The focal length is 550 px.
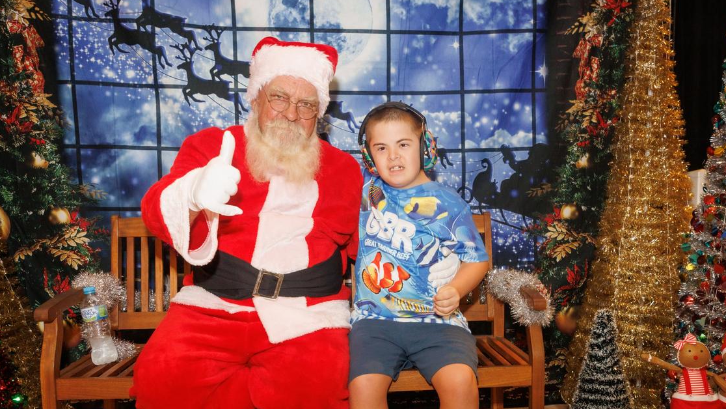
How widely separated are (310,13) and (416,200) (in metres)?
1.34

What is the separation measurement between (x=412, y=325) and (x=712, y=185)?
5.35ft

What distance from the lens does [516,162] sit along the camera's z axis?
3.20m

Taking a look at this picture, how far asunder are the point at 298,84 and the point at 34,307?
195cm

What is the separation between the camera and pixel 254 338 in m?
2.18

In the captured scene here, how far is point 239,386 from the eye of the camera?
2061 millimetres

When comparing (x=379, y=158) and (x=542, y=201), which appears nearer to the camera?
(x=379, y=158)

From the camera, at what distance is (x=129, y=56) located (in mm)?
2999

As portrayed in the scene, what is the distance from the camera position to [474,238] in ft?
7.65

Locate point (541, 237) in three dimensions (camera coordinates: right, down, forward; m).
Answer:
(1.08, 0.20, 3.26)

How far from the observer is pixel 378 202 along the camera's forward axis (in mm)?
2442

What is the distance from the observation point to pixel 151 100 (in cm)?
303

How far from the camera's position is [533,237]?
3260mm

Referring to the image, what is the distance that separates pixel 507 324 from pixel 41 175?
2797 mm

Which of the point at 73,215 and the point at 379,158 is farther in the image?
the point at 73,215

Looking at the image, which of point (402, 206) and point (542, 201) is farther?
point (542, 201)

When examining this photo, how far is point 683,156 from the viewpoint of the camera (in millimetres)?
3005

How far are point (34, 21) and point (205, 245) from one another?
1843 millimetres

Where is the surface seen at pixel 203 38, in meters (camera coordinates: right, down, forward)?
(-0.87, -0.91, 3.01)

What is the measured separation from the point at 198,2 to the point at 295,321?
187cm

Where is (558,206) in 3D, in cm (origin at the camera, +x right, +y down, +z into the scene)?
(117, 1, 323)
